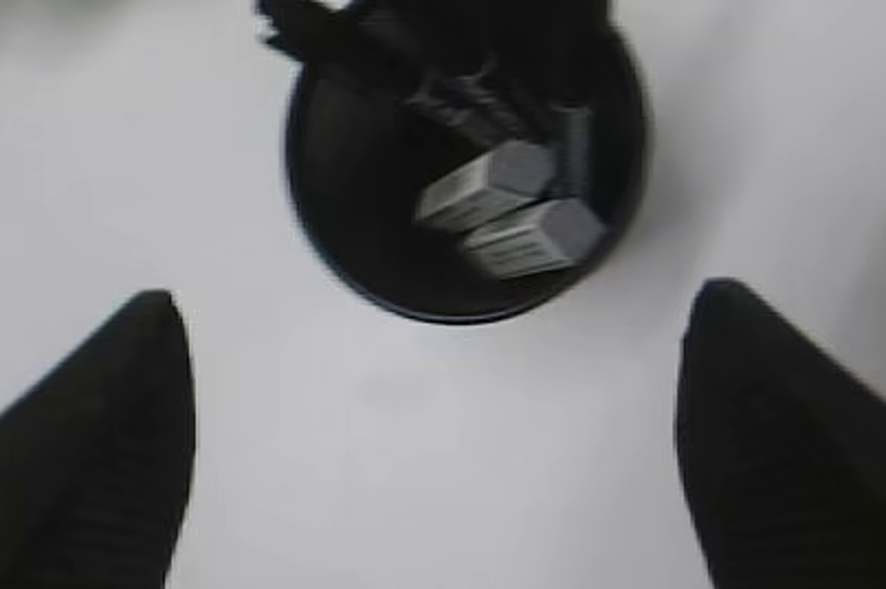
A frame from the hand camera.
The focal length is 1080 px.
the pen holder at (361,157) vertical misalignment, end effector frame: 0.05 m down
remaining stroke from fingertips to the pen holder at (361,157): 0.15 m
